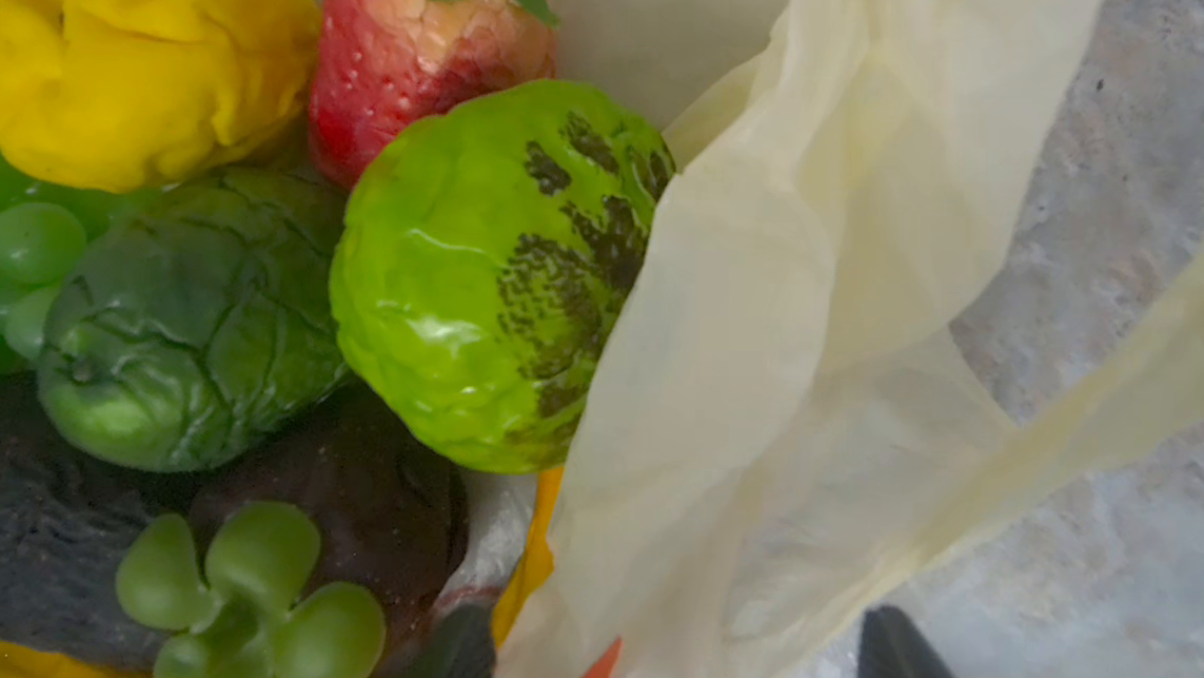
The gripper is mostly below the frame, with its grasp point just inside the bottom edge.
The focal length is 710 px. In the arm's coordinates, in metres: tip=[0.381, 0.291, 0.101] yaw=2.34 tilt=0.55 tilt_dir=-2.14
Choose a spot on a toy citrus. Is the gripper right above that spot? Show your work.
Toy citrus: pixel (129, 33)
Where the gripper would land: (738, 481)
Error right in the picture: about -0.108 m
Error up in the picture: about 0.088 m
Picture right, in the arm's axes = (cos(yaw), sin(yaw)) = (cos(2.34), sin(2.34)) = (-0.696, 0.718)
Picture up, in the arm's axes = (-sin(yaw), cos(yaw)) = (-0.718, -0.696)
Move = error right * picture right + error up * picture up = -0.108 * (-0.696, 0.718) + 0.088 * (-0.718, -0.696) = (0.012, -0.139) m
Target = tip + move = (0.381, 0.291) + (0.012, -0.139) = (0.393, 0.152) m
Distance to move = sqrt(0.012^2 + (-0.139)^2) = 0.140 m
Lined up (within 0.02 m)? 0.140 >= 0.02, so no
